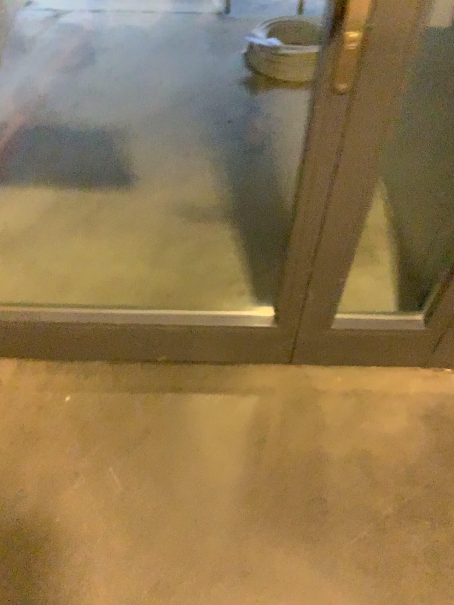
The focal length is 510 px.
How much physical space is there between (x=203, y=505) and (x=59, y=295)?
84 centimetres

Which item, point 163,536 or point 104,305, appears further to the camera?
point 104,305

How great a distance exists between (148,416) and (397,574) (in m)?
0.74

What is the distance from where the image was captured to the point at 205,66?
2.72 metres

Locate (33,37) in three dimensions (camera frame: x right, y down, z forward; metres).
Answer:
(-1.09, -1.46, 2.87)

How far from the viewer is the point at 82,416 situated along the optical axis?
143 centimetres

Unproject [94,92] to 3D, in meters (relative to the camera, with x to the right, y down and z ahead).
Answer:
(-0.66, -1.02, 2.54)

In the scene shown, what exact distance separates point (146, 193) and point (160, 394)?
0.92m

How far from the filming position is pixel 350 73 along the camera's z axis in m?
0.85

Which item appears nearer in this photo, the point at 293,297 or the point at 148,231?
the point at 293,297

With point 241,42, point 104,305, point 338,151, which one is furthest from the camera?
point 241,42

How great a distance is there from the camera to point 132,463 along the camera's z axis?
1.35 metres

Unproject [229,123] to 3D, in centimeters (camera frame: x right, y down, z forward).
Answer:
(2, -81, 239)

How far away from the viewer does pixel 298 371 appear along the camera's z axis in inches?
60.7

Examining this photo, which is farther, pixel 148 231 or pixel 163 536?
pixel 148 231

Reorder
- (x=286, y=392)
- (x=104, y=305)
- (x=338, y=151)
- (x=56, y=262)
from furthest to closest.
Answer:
(x=56, y=262)
(x=104, y=305)
(x=286, y=392)
(x=338, y=151)

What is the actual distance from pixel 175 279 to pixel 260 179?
646 mm

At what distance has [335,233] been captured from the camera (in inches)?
44.6

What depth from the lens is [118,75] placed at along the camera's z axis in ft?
8.71

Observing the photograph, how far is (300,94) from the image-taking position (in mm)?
2568

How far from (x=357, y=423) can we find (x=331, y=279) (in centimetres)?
46

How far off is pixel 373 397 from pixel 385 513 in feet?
1.07

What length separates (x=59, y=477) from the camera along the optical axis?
1.32 meters
